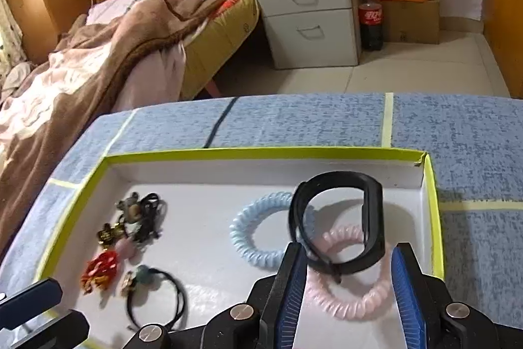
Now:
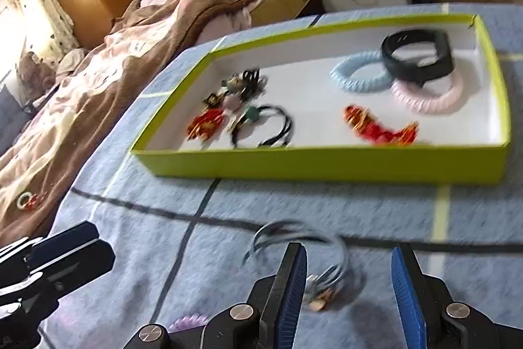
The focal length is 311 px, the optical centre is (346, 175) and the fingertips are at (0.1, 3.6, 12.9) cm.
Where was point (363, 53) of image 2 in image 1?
[274, 192]
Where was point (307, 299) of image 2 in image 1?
out of view
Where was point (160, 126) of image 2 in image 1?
[65, 246]
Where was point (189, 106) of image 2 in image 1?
[89, 227]
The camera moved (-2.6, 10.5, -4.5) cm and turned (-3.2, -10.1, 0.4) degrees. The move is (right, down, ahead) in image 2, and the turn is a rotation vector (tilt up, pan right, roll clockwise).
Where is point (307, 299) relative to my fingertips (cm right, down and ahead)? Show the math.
In image 1: out of view, so can't triangulate
Depth by eye ≈ 14.0 cm
Right of the camera ≈ -1.9 cm
Down from the camera ≈ 6.0 cm
Offset = (right, down, depth) − fingertips = (-1.9, 6.0, 14.0) − (0.1, 3.6, 12.9) = (-2.0, 2.4, 1.1) cm
Between the fingers? no
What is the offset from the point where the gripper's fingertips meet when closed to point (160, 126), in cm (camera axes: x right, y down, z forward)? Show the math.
In image 1: (65, 246)
Lens distortion: too large to triangulate
Depth by eye ≈ 24.6 cm
Right of the camera ≈ -17.1 cm
Down from the camera ≈ -4.5 cm
Offset = (right, down, depth) − fingertips = (-17.1, -4.5, 24.6) − (0.1, 3.6, 12.9) = (-17.2, -8.1, 11.7) cm
Between the fingers? no
